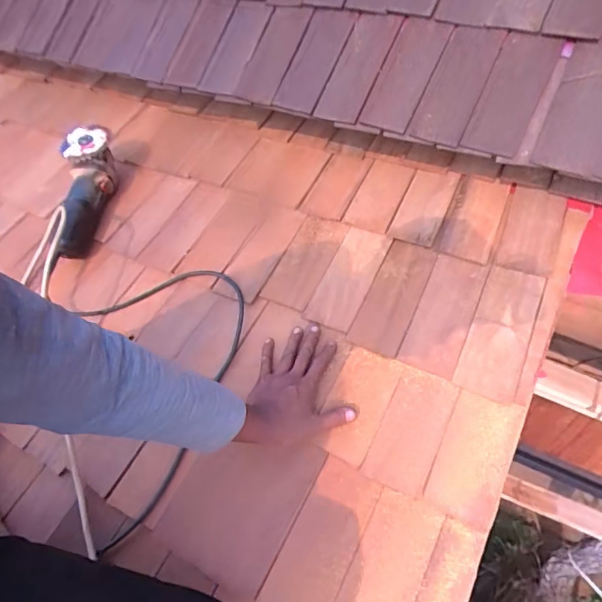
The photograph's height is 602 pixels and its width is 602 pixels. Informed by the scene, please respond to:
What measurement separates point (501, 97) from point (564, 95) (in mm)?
82

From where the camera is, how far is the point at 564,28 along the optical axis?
67.1 cm

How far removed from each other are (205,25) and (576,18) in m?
0.578

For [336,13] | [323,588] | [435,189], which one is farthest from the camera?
[435,189]

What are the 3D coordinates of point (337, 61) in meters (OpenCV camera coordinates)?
(0.059, -0.388, 0.745)

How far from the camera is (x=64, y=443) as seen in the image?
2.120ft

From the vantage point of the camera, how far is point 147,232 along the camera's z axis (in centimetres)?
81.2

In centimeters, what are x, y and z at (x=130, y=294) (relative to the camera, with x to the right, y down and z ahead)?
(-28.3, -1.1, 76.2)

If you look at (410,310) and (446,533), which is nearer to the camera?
(446,533)

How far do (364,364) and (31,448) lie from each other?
1.600 ft

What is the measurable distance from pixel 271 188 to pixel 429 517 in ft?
1.931

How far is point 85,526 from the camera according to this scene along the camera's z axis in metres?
0.594

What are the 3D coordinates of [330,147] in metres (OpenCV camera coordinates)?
(0.055, -0.290, 0.867)

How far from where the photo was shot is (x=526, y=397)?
1.998 feet

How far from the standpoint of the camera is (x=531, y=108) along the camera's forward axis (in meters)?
0.662

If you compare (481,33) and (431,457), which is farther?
(481,33)

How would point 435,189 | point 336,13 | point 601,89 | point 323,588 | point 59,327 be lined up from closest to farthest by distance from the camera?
point 59,327 → point 323,588 → point 601,89 → point 336,13 → point 435,189

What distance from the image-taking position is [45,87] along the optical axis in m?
0.980

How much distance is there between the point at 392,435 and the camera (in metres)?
0.608

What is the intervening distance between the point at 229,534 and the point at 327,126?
2.297ft

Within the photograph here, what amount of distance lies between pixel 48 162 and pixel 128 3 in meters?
0.341

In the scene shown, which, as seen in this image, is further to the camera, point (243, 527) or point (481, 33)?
point (481, 33)

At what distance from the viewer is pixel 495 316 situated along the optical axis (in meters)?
0.673
